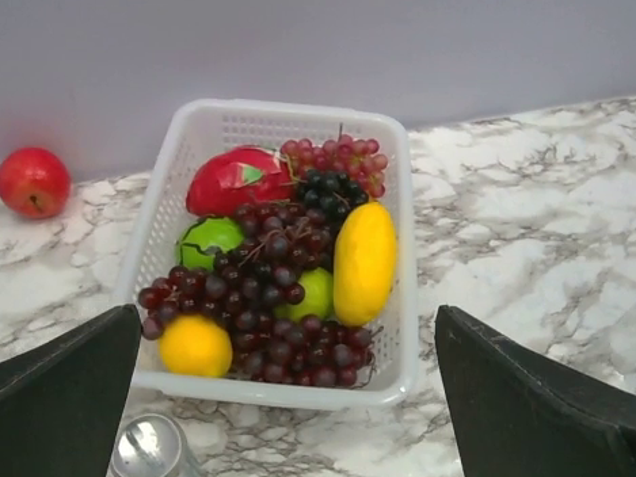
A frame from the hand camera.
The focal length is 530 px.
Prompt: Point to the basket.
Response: x=288, y=328

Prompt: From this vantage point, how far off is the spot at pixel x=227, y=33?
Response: Approximately 567 millimetres.

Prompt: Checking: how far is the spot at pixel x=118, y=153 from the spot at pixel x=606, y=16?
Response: Estimated: 655 millimetres.

